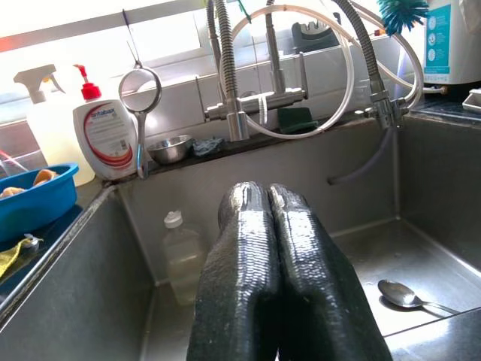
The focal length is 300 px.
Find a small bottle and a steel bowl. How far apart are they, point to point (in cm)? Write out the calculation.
Small bottle: pixel (183, 242), depth ≈ 49.7 cm
Steel bowl: pixel (169, 150), depth ≈ 51.9 cm
Difference in the image plane ≈ 15.7 cm
Depth difference = 51.9 - 49.7 = 2.2 cm
Straight-line distance = √(difference in the image plane² + depth difference²) = √(15.7² + 2.2²) = 15.9 cm
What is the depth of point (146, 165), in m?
0.523
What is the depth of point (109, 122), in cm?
49.4
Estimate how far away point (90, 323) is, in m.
0.333
